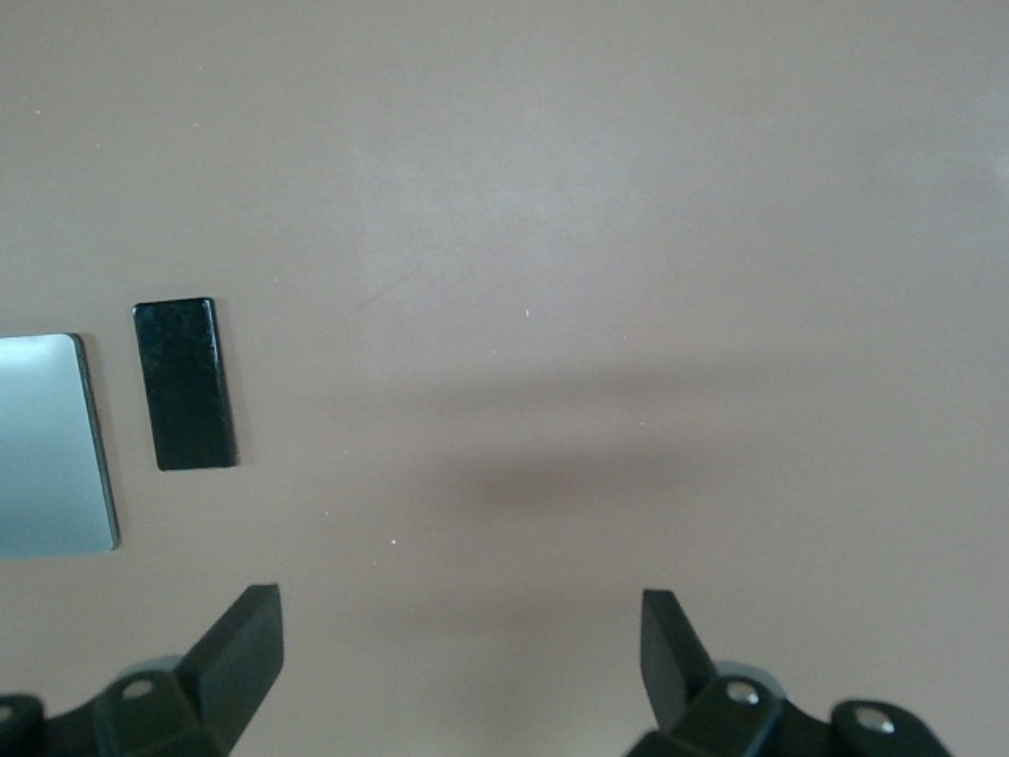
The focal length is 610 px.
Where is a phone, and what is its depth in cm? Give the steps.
Location: (177, 330)
Endpoints: (171, 300), (198, 466)
Span in pixels = √((198 − 171)² + (466 − 300)²) = 168 px
Actual span ≈ 15.6 cm
Depth = focal length × actual span / span in pixels = 610 × 15.6 / 168 = 56.6 cm
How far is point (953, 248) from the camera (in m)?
0.519
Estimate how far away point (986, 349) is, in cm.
53.0
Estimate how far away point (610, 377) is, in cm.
54.7
